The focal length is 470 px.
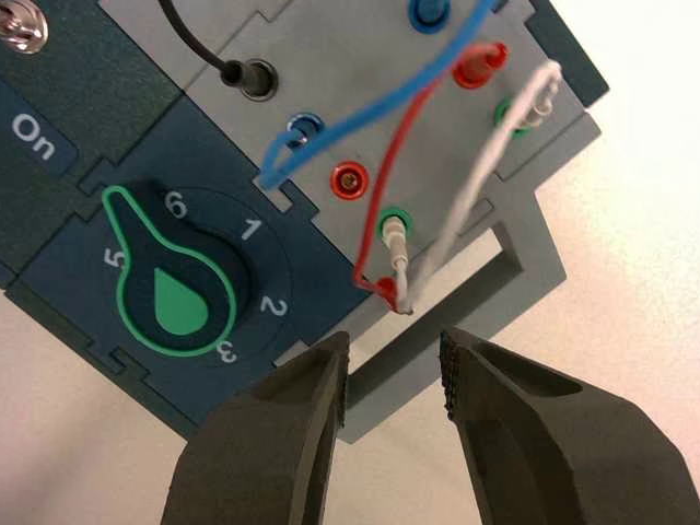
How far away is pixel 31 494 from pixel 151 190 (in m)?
0.29

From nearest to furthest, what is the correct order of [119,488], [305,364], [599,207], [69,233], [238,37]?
[305,364], [238,37], [69,233], [599,207], [119,488]

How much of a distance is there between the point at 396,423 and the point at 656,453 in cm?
24.6

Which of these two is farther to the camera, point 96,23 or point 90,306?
point 90,306

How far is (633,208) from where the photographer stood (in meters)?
0.25

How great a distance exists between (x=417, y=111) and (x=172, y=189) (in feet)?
0.30

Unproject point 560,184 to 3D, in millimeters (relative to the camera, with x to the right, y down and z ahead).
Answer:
(116, -43, 251)

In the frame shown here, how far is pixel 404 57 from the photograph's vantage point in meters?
0.15

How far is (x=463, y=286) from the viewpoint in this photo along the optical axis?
0.631 ft

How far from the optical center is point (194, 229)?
0.17 m

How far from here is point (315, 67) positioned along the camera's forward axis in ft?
0.52

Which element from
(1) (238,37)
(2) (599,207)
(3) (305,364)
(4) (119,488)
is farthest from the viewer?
(4) (119,488)

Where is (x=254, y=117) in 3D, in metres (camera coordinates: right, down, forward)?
(-0.033, -0.051, 0.163)

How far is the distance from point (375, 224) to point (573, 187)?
14.1 cm

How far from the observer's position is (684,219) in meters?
0.25

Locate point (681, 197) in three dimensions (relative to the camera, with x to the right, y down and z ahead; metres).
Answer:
(0.186, -0.036, 0.250)

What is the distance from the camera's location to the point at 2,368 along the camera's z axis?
0.990ft

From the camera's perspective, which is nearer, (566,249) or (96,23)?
(96,23)

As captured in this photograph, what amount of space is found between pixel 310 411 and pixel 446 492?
28.2cm

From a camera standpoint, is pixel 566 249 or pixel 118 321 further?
pixel 566 249

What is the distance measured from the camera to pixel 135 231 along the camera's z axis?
0.518 feet

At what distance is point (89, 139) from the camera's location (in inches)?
6.62

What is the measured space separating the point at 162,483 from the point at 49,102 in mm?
265
